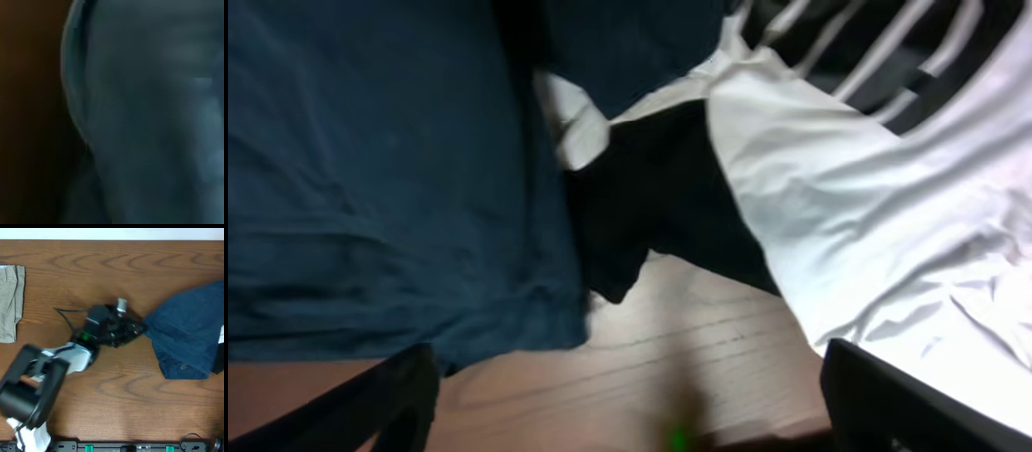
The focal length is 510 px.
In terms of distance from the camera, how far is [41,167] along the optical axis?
0.638ft

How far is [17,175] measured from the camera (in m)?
0.185

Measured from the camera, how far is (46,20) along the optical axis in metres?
0.201

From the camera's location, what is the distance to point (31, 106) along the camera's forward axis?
0.192 metres
